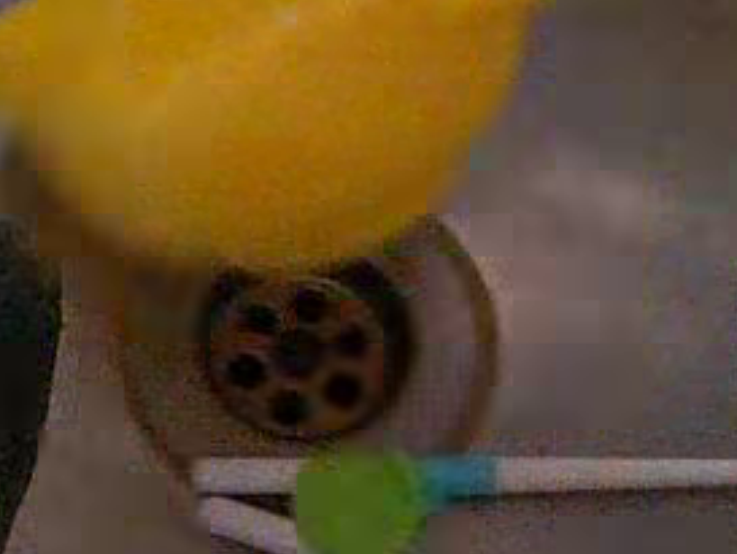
Tell me how far into the scene point (697, 247) sits, measured from the camera. Measure in centimeters.
Approx. 26.5 cm
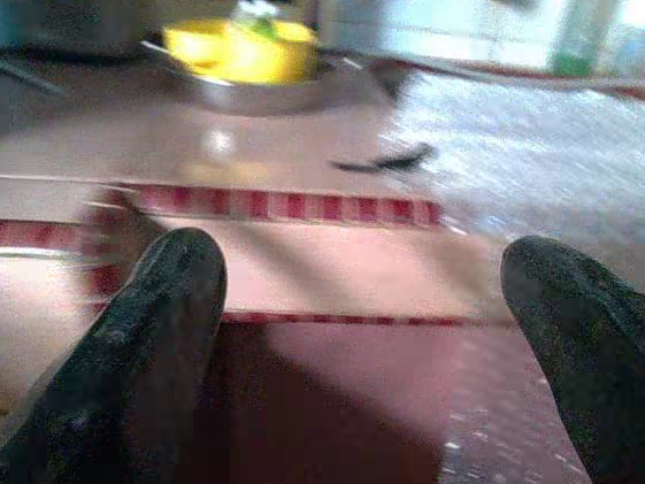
Tell me how far into the scene the metal plate at (261, 87) sits, measured from the camera. Measure in centimeters.
Approx. 36.7 cm
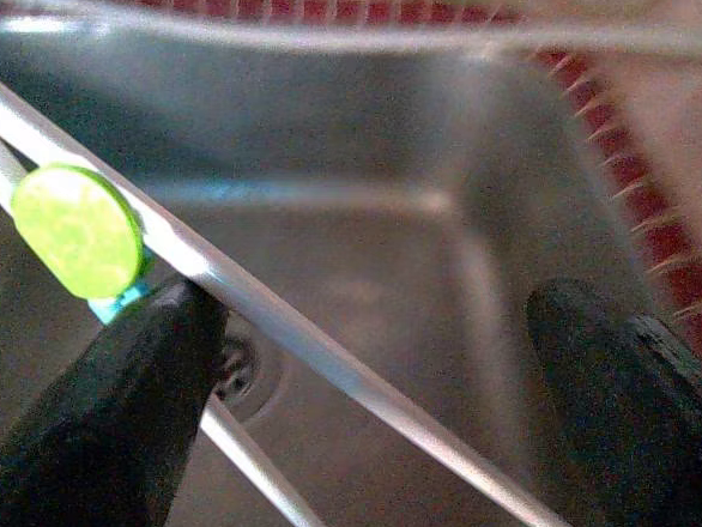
Tell me how far into the scene the green disc at (79, 230) sits, measured from the camera. Measure in centimeters.
Approx. 8.0 cm
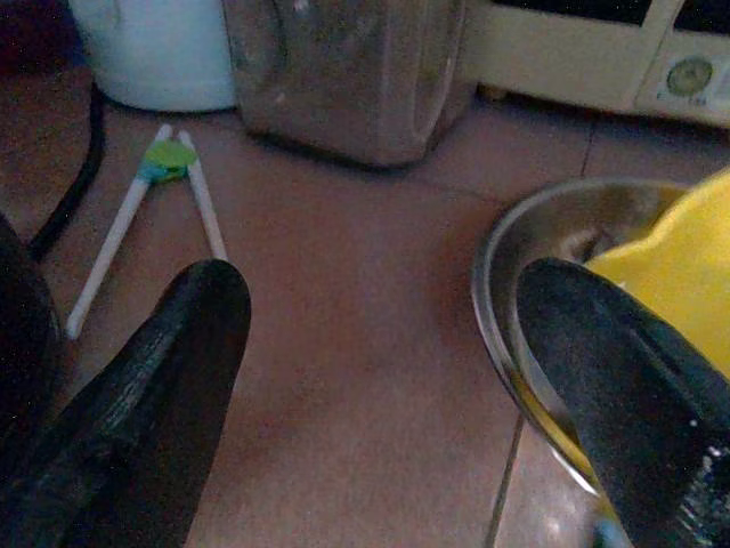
Tell me how far into the scene point (269, 198) sits, measured from the camera. Measure in centimeters.
Approx. 22.6 cm
